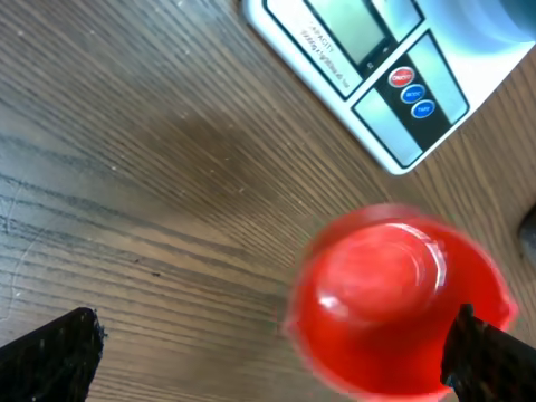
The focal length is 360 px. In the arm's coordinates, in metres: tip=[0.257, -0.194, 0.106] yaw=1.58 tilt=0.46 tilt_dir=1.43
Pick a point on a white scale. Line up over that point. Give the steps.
White scale: pixel (404, 61)
Where the gripper would land: (176, 164)
Offset right in the picture ~ 0.120 m
Offset up in the picture ~ 0.046 m
Picture right, in the arm's axes = (cos(yaw), sin(yaw)) = (cos(1.58), sin(1.58)) = (-0.009, 1.000)
Picture up, in the arm's axes = (-sin(yaw), cos(yaw)) = (-1.000, -0.009)
Move = offset right * picture right + offset up * picture up = 0.120 * (-0.009, 1.000) + 0.046 * (-1.000, -0.009) = (-0.047, 0.120) m
New position = tip + move = (0.257, -0.194) + (-0.047, 0.120) = (0.210, -0.074) m
Length of the move = sqrt((-0.047)**2 + 0.120**2) = 0.129 m
Lined up before the move (within 0.02 m)? 0.129 >= 0.02, so no
